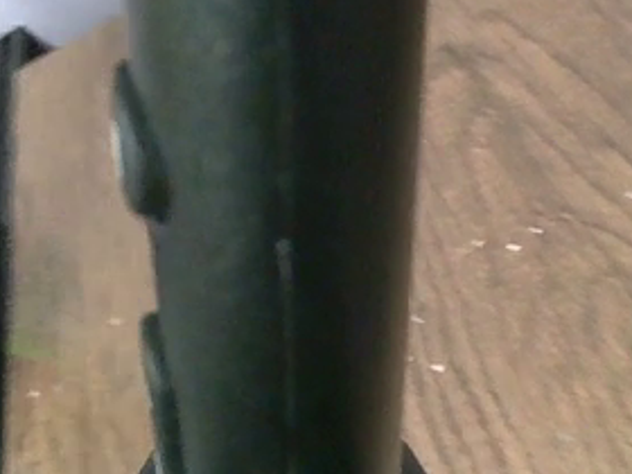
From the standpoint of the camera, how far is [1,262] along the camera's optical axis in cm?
53.2

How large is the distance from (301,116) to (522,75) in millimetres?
406

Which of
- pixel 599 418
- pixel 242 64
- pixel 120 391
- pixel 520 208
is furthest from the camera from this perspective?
pixel 120 391

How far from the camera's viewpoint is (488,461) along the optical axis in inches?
13.09

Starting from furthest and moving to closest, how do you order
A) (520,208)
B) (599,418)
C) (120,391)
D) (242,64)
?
1. (120,391)
2. (520,208)
3. (599,418)
4. (242,64)

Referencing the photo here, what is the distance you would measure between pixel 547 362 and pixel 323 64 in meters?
0.32

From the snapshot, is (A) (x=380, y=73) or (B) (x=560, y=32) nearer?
(A) (x=380, y=73)

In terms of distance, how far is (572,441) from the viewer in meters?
0.32

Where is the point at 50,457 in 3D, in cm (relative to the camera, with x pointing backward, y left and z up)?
(-42.9, 12.7, -10.5)

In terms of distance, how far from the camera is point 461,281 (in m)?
0.38

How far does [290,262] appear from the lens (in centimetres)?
5.0

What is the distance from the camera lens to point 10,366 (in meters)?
0.48

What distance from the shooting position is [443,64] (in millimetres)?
461

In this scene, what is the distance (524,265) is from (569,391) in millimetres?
60

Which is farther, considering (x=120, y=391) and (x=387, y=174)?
(x=120, y=391)

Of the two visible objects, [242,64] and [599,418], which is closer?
[242,64]

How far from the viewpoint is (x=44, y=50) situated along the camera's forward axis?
707 millimetres

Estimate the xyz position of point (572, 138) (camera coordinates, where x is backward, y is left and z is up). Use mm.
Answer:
(-398, -116, 45)

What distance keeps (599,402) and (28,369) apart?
293mm

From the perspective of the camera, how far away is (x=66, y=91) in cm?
61.2

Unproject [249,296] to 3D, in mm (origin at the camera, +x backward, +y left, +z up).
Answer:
(-52, 4, -3)

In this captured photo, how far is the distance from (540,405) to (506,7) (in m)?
0.23
